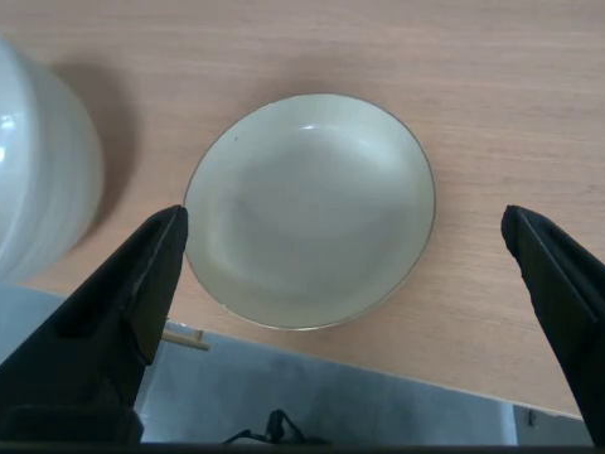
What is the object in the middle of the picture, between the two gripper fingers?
It is a shallow, round, cream-coloured dish with a thin darker rim.
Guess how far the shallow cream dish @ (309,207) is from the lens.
Approximately 265 millimetres.
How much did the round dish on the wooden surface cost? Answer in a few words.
Can't tell from the photo.
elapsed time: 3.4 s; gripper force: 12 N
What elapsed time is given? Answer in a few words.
3.4 s
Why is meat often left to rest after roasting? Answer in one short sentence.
Resting helps the meat keep more of its juices when it is cut.
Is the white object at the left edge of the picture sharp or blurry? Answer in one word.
Blurry
